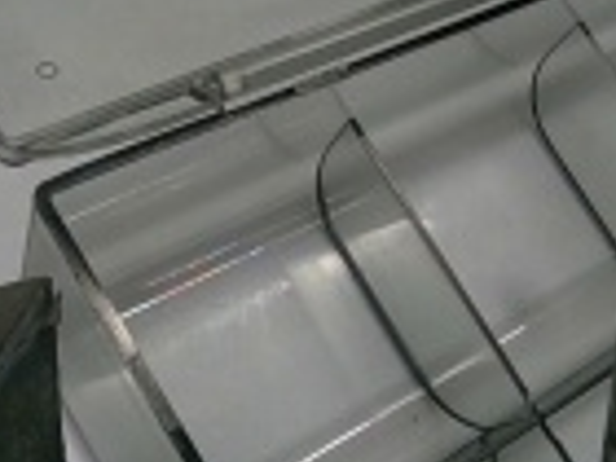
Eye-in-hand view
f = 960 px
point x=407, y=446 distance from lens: 6.5 inches
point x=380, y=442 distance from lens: 6.5 inches
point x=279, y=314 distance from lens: 6.6 inches
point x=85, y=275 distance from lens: 4.3 inches
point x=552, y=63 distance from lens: 7.7 inches
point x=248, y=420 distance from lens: 6.2 inches
